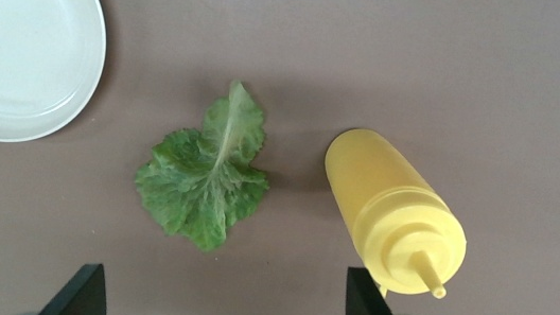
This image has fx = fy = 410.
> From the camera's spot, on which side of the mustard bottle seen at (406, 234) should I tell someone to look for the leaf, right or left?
Left.
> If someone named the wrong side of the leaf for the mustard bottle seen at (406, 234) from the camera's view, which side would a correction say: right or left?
Right.
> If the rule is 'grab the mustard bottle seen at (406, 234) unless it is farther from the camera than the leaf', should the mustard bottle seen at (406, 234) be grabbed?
Yes.
